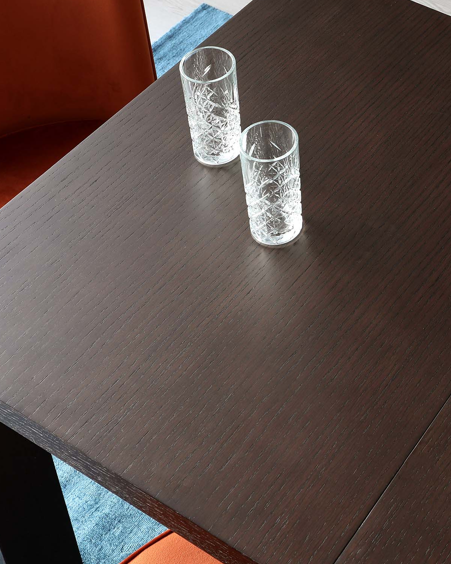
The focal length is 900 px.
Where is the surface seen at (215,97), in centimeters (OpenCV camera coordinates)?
(-1, -22, 110)

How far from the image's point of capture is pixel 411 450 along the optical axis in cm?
86

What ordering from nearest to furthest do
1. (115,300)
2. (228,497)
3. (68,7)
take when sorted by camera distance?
(228,497), (115,300), (68,7)

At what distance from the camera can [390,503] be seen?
825 mm

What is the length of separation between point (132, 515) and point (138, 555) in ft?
1.86

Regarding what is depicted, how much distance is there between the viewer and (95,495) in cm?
167

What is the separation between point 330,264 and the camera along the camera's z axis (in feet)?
3.35

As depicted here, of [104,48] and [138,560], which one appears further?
[104,48]

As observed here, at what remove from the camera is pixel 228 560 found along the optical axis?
2.72 ft

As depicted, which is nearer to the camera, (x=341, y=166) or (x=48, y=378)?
(x=48, y=378)

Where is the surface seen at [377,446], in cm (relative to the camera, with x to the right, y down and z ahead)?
(14, 16, 86)

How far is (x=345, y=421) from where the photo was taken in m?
0.88

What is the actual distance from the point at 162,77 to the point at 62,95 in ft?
1.45

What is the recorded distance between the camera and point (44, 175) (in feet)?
3.81

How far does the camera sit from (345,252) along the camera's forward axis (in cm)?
103

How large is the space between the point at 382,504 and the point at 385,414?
97mm

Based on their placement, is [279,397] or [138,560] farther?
[138,560]

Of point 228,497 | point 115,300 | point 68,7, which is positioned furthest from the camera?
point 68,7

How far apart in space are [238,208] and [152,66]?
62cm

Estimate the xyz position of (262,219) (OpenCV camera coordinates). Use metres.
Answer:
(0.04, -0.07, 1.03)

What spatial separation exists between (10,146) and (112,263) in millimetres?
697

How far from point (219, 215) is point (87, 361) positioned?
0.25m

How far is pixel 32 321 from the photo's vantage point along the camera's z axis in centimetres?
99
